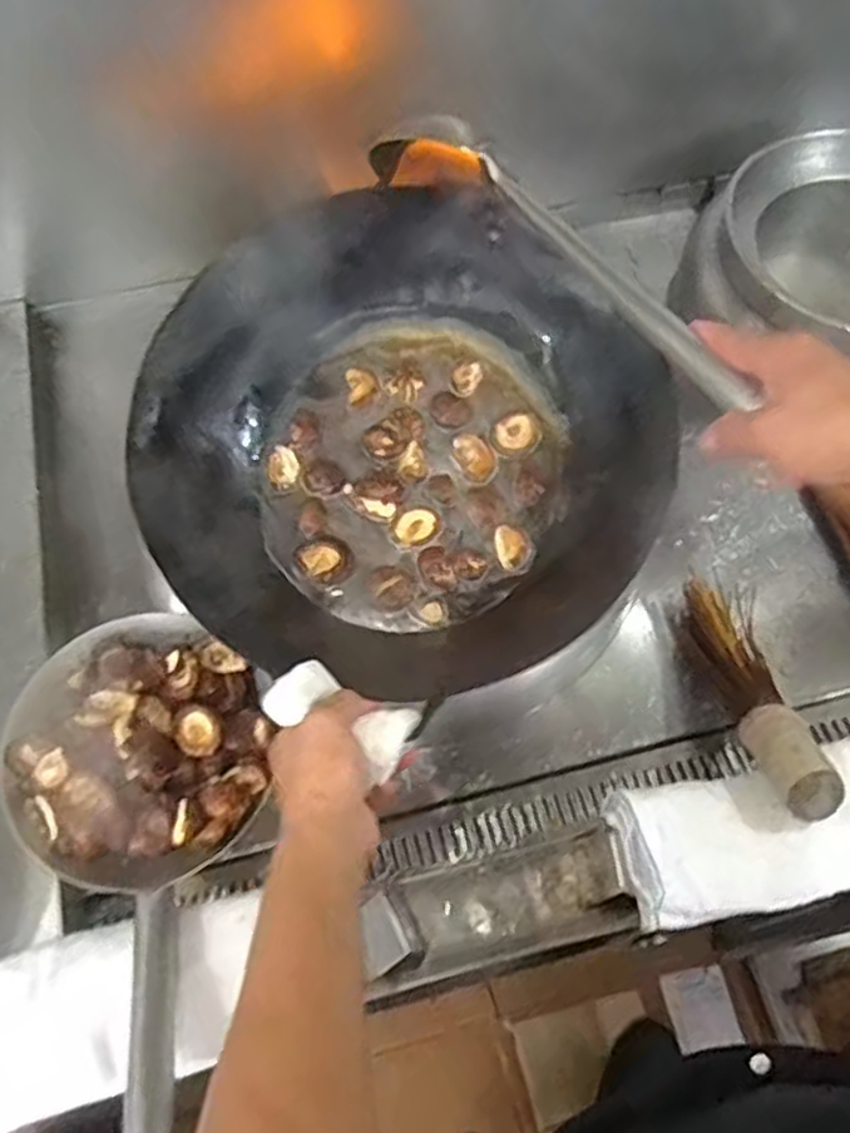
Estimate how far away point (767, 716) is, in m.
0.752
